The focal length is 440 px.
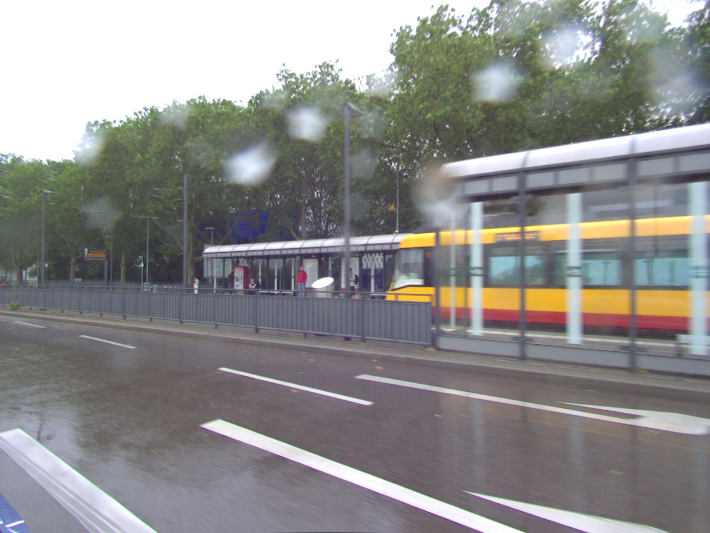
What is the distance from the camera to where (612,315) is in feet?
39.1

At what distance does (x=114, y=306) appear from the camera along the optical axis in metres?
13.2

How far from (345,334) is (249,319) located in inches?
106

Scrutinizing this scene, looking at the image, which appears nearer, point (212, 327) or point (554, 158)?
point (554, 158)

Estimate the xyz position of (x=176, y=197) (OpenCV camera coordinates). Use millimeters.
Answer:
(-15742, -5911, 38186)

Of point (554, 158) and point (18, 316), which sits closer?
point (554, 158)

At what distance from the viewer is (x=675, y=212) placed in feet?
37.4

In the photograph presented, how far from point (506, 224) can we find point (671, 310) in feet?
14.9

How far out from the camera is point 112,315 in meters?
13.3

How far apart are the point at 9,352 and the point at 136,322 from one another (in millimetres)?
4184

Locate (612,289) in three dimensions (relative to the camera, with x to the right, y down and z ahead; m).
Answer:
(6.65, 0.58, 11.90)

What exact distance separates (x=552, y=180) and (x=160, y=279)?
2650 inches

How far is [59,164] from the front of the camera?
64.5 metres

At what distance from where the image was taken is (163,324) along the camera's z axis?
11807 mm

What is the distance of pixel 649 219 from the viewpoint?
38.1 ft

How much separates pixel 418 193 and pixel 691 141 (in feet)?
88.2

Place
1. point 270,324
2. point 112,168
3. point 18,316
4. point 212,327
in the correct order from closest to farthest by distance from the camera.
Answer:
1. point 270,324
2. point 212,327
3. point 18,316
4. point 112,168

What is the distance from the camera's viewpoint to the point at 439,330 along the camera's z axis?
7440mm

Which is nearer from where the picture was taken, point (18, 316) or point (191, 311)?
point (191, 311)

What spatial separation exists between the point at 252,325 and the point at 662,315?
393 inches

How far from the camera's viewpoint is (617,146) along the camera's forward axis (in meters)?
6.31

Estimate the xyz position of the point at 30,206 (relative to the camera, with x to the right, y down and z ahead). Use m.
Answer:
(-43.15, -7.77, 56.46)

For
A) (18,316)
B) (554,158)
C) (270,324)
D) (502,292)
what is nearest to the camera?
(554,158)
